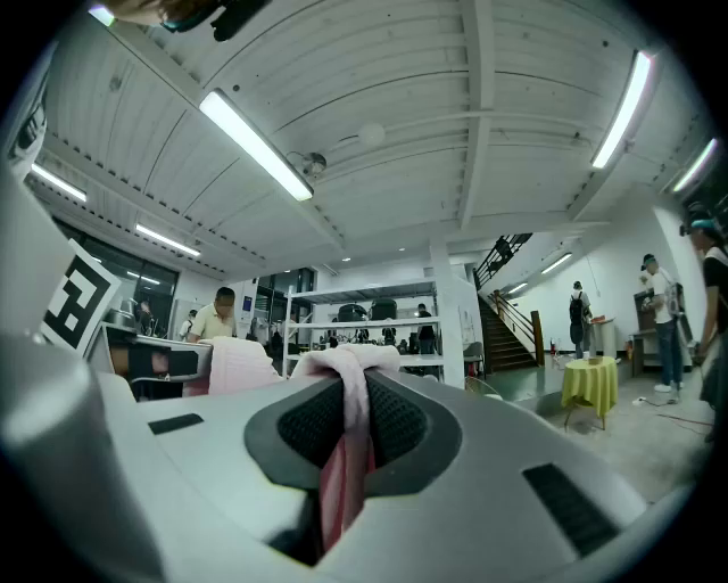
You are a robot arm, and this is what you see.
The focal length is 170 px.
[request] What depth would a depth sensor at the camera report for the spot at column 294, row 202? Answer in m. Reply in plain English.
[reply] 1.71 m or so.
[request] What's the camera depth reading for the spot at column 441, row 344? Answer in m. Reply in plain English.
[reply] Around 1.83 m.
[request] The spot at column 348, row 156 is it farther from camera than the spot at column 383, row 205?
[reply] No.
[request] Out of the spot at column 259, row 202 and the spot at column 509, row 240, which one is the farther away? Reply in plain English.
[reply] Looks like the spot at column 509, row 240.
[request] If I'm looking through this camera, how far away is the spot at column 457, row 374? Answer in m. Reply in plain English.
[reply] About 1.66 m from the camera.
[request] how far is the spot at column 383, row 205 from the spot at column 457, row 374 in real life
Answer in m. Reply in plain English.
[reply] Straight line: 2.22 m.
